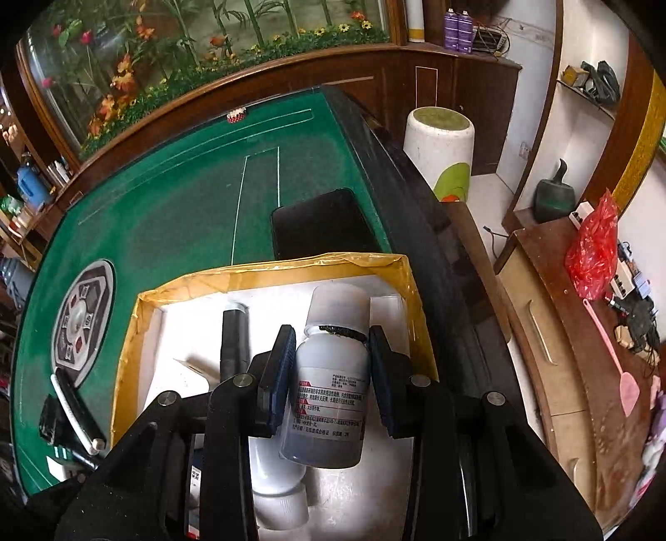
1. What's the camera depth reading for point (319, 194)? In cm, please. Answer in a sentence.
I'd estimate 23.7 cm.
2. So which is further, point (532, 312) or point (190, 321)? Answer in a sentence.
It's point (532, 312).
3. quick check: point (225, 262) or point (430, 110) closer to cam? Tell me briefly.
point (225, 262)
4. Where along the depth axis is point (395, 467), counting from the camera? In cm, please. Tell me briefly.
About 10.1 cm from the camera.
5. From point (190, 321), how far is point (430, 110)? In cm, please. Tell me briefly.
Roughly 109.5 cm.
